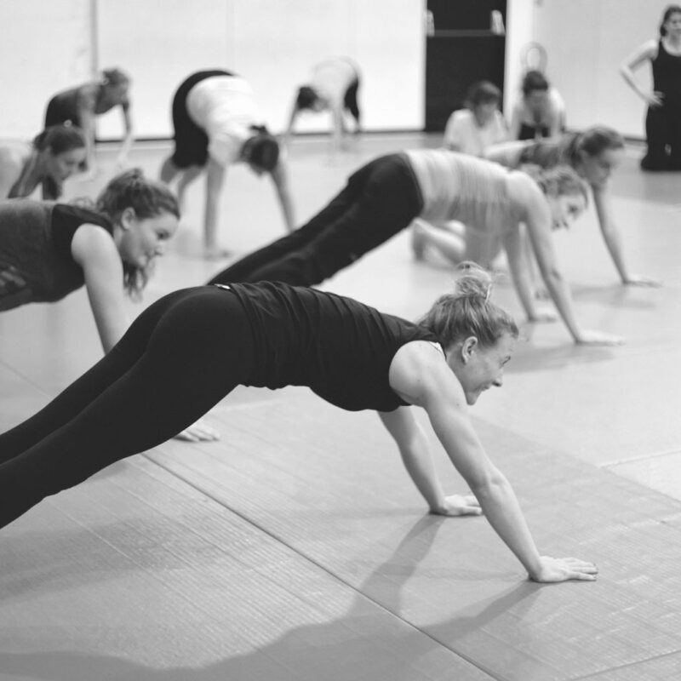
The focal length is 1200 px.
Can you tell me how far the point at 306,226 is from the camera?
4633 mm

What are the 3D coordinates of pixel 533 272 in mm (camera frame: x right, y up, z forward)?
(962, 338, 5965)

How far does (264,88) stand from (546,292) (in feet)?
21.8

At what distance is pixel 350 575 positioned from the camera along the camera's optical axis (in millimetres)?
2762

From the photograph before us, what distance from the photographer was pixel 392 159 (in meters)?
4.63

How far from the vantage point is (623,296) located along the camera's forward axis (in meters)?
5.71

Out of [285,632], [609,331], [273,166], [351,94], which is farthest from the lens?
[351,94]

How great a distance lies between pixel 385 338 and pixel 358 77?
8558 millimetres

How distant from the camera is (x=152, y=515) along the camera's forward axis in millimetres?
3096

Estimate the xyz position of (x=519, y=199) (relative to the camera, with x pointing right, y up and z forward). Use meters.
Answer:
(0.69, 0.54, 4.61)

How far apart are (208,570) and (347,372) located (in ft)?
1.91

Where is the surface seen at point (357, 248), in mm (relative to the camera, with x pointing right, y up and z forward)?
(63, 353, 4570)

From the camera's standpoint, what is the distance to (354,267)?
6414mm

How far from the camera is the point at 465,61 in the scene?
12.7 metres

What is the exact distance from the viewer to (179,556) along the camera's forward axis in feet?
9.36

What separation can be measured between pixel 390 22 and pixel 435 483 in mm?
9697

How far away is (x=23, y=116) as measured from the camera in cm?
1068

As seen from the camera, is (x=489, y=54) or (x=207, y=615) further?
(x=489, y=54)

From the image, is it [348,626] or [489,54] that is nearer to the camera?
[348,626]

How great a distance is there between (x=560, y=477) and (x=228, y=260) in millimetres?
3413

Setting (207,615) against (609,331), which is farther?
(609,331)

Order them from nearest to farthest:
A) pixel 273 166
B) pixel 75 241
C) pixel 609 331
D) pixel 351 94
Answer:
1. pixel 75 241
2. pixel 609 331
3. pixel 273 166
4. pixel 351 94

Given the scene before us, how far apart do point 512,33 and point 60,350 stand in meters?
9.03
